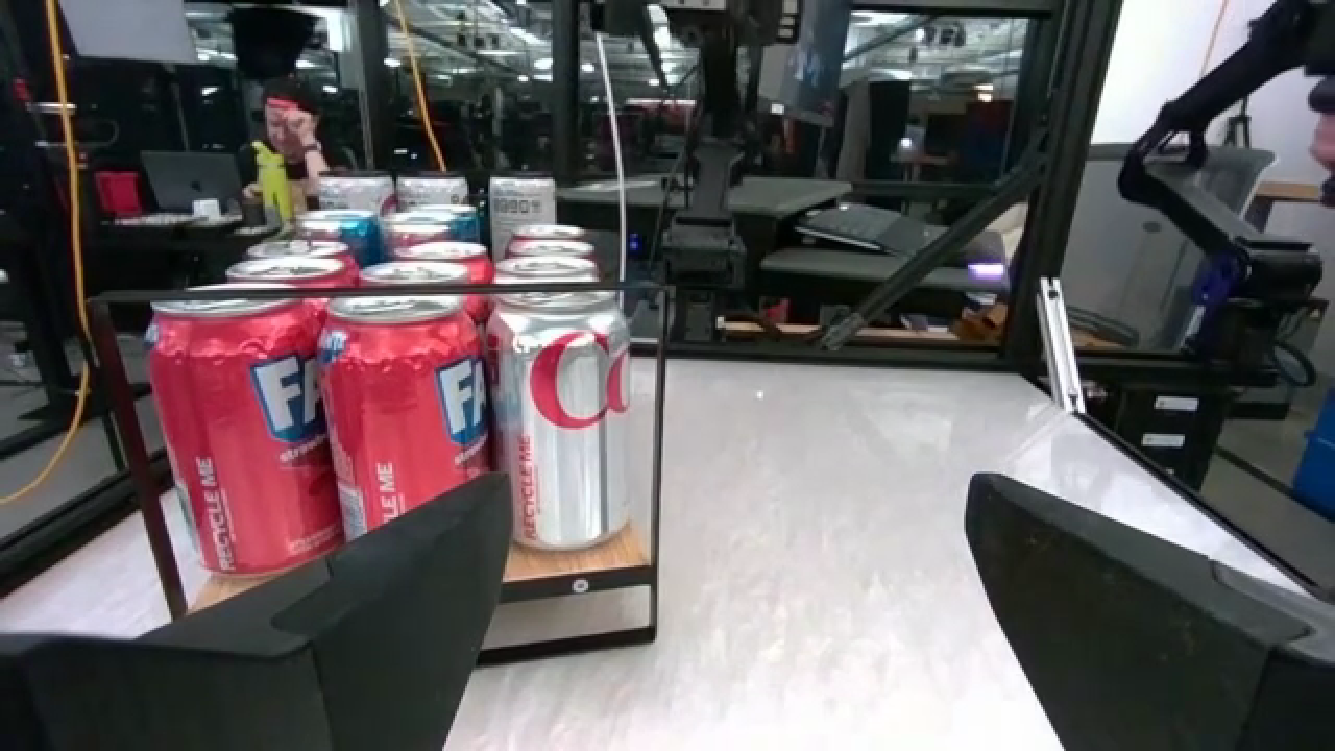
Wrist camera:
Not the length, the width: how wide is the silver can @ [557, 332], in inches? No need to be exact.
A gripper closing on the silver can @ [557, 332] needs an opening of about 2 inches.
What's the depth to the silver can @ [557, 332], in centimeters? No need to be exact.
Along the camera's viewing axis, the silver can @ [557, 332] is 28 centimeters out.
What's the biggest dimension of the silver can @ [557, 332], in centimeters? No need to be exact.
Measured along its longest side, the silver can @ [557, 332] is about 12 centimeters.
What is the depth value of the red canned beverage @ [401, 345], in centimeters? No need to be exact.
Along the camera's viewing axis, the red canned beverage @ [401, 345] is 26 centimeters out.
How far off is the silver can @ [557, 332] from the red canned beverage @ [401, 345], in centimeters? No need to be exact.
The red canned beverage @ [401, 345] and the silver can @ [557, 332] are 6 centimeters apart.
